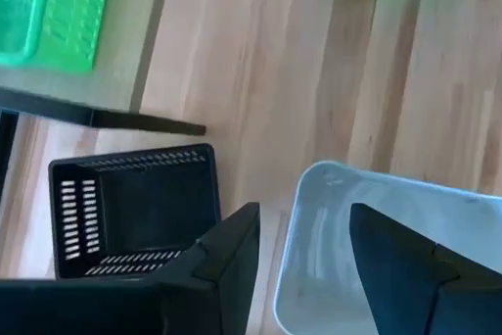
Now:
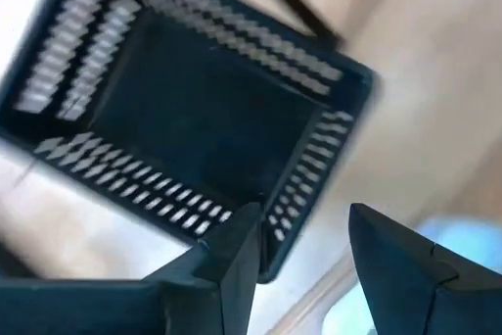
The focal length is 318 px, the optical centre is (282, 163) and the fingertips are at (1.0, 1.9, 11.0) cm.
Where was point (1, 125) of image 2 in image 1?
[64, 276]
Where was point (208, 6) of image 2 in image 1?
[124, 160]
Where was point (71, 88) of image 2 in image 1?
[86, 234]
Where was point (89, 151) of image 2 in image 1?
[111, 262]
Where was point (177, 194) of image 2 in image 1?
[165, 257]
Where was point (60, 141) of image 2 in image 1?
[95, 266]
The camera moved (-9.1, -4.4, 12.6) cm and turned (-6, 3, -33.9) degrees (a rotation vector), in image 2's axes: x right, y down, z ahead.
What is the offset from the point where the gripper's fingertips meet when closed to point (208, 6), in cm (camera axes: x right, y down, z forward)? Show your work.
Match in image 1: (124, 160)
Lens distortion: small
Without the rotation = (124, 160) rotated by (6, -3, 33.9) degrees = (140, 31)
Parallax in x = 140 - 208 = -68 px
Pixels from centre = 140 - 282 = -142 px
Depth = (focal length * move right - pixels from centre * move ahead) / parallax = (318 * (-9.1) - (-142) * 12.6) / (-68) = (-2893.8 - (-1789.2)) / (-68) = -1104.6 / (-68) = 16.2 cm
Right of the camera = (x - centre x) * depth / focal length = (208 - 282) * 16.2 / 318 = -3.8 cm
Down from the camera = (y - centre y) * depth / focal length = (6 - 163) * 16.2 / 318 = -8.0 cm
Offset = (right, down, depth) - fingertips = (-3.8, -8.0, 16.2) - (1.0, 1.9, 11.0) = (-4.8, -9.9, 5.2) cm
Between the fingers? no
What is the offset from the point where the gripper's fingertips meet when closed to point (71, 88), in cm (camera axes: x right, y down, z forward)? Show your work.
Match in image 1: (86, 234)
Lens distortion: small, but there's too little parallax to triangulate reliably
Estimated depth ≈ 17.8 cm
Right of the camera = (x - centre x) * depth / focal length = (71 - 282) * 17.8 / 318 = -11.8 cm
Down from the camera = (y - centre y) * depth / focal length = (88 - 163) * 17.8 / 318 = -4.2 cm
Offset = (right, down, depth) - fingertips = (-11.8, -4.2, 17.8) - (1.0, 1.9, 11.0) = (-12.8, -6.1, 6.8) cm
Between the fingers? no
